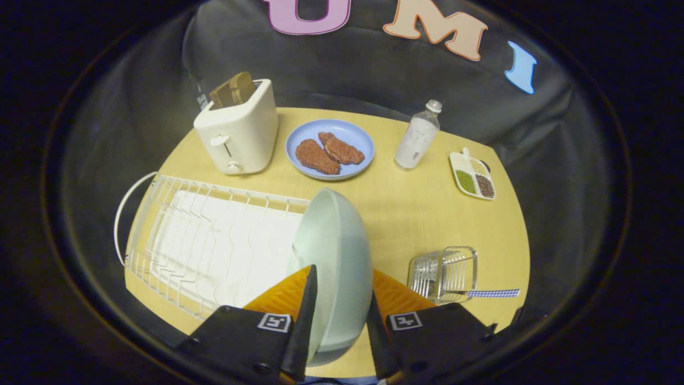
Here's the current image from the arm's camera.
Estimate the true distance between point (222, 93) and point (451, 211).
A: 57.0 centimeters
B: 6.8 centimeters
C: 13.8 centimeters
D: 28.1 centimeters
A
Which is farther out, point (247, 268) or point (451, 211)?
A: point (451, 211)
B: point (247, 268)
A
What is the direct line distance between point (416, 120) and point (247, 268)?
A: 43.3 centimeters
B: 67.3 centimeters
A
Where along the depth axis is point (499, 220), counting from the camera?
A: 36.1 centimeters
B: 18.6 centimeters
A
